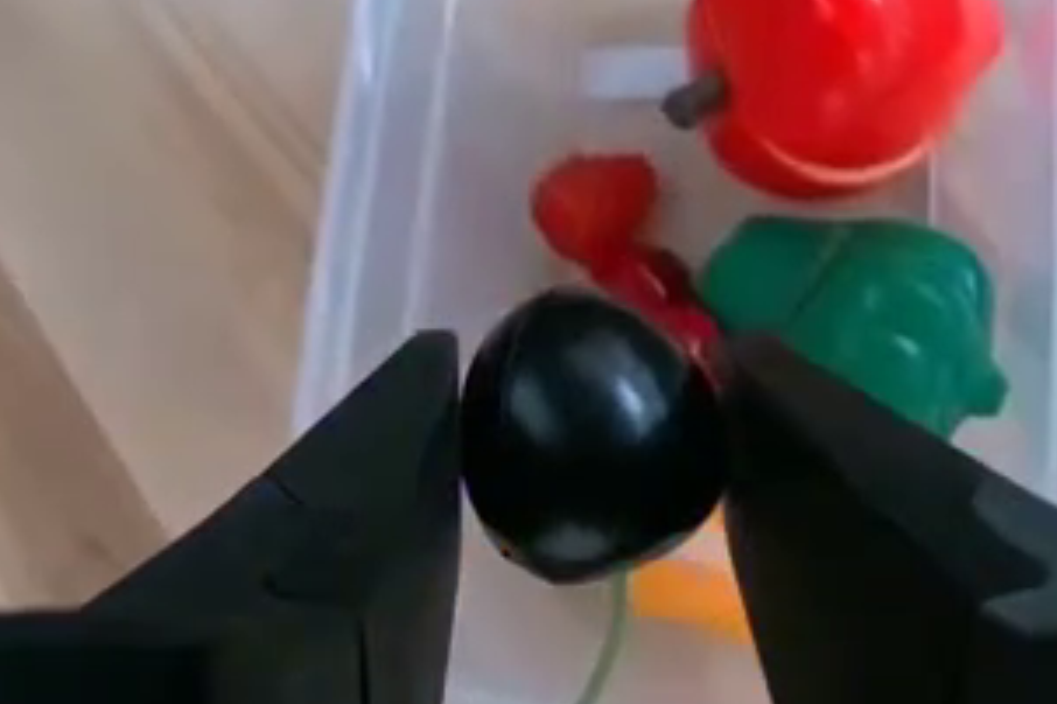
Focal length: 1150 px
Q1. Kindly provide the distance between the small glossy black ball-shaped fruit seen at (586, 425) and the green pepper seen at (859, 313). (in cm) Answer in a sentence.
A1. The estimated distance from the green pepper seen at (859, 313) to the small glossy black ball-shaped fruit seen at (586, 425) is 11.9 centimetres.

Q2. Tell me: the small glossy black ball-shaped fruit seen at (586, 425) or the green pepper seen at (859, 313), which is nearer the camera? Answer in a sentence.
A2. Between the small glossy black ball-shaped fruit seen at (586, 425) and the green pepper seen at (859, 313), the one more in the foreground is the small glossy black ball-shaped fruit.

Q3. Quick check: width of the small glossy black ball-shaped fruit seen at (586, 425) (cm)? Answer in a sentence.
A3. The small glossy black ball-shaped fruit seen at (586, 425) measures 2.3 centimetres across.

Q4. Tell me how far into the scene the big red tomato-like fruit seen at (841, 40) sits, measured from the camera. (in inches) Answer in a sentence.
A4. The big red tomato-like fruit seen at (841, 40) lies at roughly 8.0 inches from the camera.

